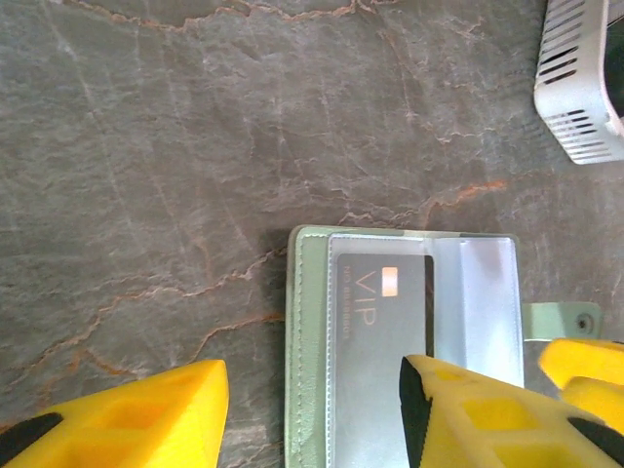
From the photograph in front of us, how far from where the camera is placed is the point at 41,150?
9.0 centimetres

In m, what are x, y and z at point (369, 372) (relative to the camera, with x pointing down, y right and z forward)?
(0.049, 0.022, 0.135)

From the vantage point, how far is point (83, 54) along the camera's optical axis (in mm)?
96

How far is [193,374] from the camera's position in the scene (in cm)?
8.1

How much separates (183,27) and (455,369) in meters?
0.117

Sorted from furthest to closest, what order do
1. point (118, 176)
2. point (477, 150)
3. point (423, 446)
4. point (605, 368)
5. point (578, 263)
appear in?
point (578, 263), point (477, 150), point (605, 368), point (118, 176), point (423, 446)

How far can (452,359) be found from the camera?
0.541 ft

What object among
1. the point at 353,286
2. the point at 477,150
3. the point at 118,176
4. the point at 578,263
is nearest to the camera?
the point at 118,176

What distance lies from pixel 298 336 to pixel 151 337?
0.141 feet

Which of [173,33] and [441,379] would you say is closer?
[441,379]

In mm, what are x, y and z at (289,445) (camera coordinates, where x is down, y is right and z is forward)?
(65, -6, 117)

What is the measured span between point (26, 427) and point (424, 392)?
0.069 metres

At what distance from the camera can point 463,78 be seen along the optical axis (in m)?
0.206

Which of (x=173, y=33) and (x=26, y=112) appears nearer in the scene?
(x=26, y=112)

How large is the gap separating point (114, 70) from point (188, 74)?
0.020 metres

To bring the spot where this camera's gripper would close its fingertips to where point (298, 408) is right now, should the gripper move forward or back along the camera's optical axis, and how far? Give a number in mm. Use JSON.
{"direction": "forward", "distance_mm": 26}

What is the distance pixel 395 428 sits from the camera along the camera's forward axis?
141 mm

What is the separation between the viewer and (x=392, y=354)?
0.469 ft

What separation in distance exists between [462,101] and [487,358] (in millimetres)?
131

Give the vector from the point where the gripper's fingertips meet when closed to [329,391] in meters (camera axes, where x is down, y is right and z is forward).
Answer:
(0.016, 0.006, 0.031)

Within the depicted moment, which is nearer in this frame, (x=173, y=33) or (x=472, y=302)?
(x=173, y=33)

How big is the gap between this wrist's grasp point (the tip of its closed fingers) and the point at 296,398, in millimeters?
30

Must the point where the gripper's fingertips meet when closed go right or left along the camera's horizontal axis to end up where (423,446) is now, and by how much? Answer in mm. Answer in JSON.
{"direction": "right", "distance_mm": 21}

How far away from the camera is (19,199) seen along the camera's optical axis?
0.284 feet

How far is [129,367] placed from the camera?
98 mm

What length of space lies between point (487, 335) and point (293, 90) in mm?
142

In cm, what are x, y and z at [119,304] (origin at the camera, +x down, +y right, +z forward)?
(1.8, -4.8, 9.8)
